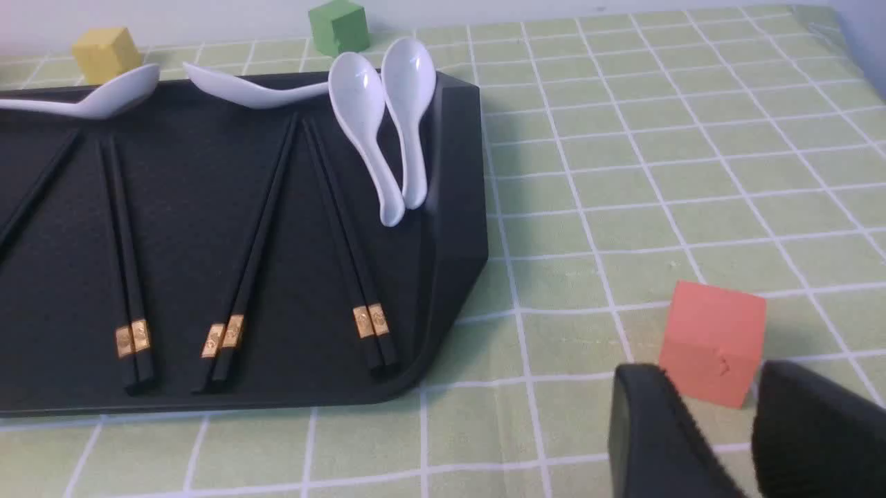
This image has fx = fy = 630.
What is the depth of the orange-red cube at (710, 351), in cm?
28.4
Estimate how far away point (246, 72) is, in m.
0.535
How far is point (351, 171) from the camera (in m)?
0.419
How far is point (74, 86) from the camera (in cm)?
53.3
